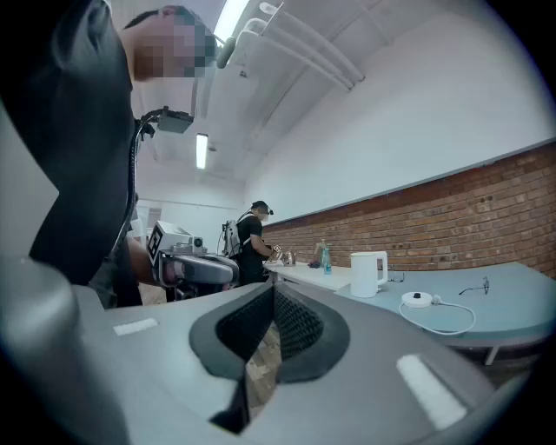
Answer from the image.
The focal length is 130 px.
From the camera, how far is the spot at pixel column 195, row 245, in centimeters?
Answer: 22.7 cm
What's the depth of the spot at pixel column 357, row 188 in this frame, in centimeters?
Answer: 110.3 cm
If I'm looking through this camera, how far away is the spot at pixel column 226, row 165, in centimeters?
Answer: 348.1 cm
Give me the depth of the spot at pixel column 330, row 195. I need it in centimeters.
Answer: 138.2 cm
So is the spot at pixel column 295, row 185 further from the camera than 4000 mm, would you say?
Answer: No
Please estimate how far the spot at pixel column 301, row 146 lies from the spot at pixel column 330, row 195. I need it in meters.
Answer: 1.021 m
